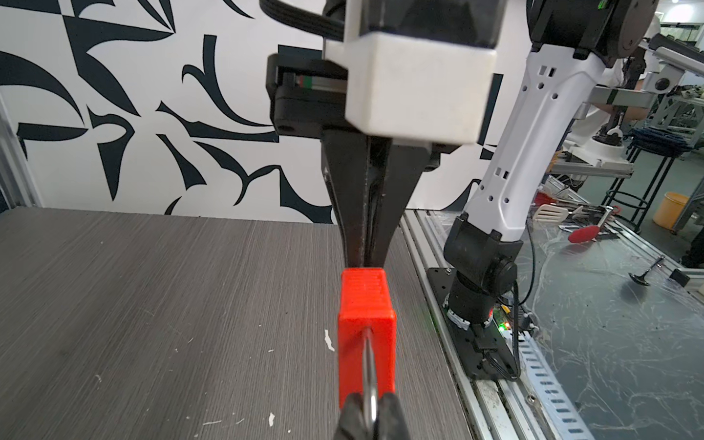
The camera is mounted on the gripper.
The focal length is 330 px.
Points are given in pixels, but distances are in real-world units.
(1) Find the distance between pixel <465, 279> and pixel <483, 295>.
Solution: I'd say 0.031 m.
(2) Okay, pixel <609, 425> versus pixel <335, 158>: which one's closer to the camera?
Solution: Pixel <335, 158> is the nearer one.
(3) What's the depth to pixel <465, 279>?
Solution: The camera is 0.426 m from pixel <465, 279>.
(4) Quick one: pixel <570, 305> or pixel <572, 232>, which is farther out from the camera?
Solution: Pixel <572, 232> is more distant.
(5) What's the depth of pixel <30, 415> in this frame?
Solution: 0.324 m.
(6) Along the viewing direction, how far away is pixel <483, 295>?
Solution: Depth: 0.423 m.
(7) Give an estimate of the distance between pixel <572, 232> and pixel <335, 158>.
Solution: Roughly 0.717 m in a straight line.
